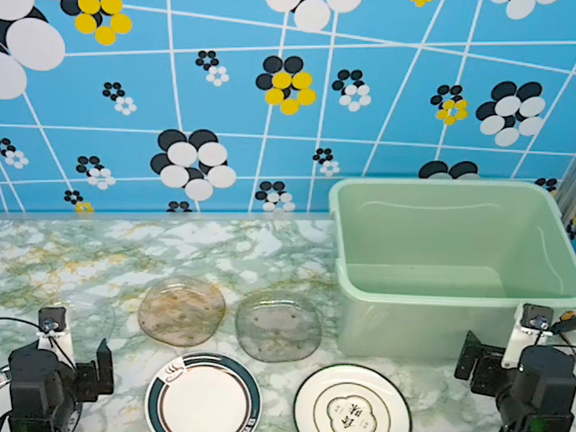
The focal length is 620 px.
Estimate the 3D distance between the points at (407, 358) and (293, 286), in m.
0.235
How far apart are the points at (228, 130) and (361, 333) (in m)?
0.437
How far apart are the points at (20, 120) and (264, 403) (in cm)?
65.1
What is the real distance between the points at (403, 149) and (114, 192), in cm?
56.2
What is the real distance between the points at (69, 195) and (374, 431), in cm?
73.3
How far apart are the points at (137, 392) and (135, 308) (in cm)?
16.1
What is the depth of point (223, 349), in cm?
104.0
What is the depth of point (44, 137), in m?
1.134
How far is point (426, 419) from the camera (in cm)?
95.6
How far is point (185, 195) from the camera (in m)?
1.238
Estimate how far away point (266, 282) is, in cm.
113.1
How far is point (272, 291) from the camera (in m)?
1.115
